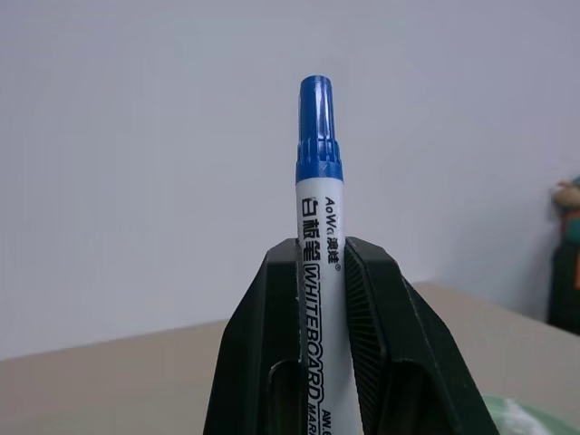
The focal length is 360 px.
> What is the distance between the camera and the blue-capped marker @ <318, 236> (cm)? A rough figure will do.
Around 9 centimetres.
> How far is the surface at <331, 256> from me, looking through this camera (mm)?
Around 89 millimetres.
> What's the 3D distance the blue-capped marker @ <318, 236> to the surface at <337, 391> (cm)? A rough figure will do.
Around 4 centimetres.
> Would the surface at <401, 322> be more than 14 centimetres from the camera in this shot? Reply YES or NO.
NO.
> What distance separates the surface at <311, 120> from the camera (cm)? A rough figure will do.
Around 10 centimetres.
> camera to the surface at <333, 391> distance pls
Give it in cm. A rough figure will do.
Around 8 centimetres.
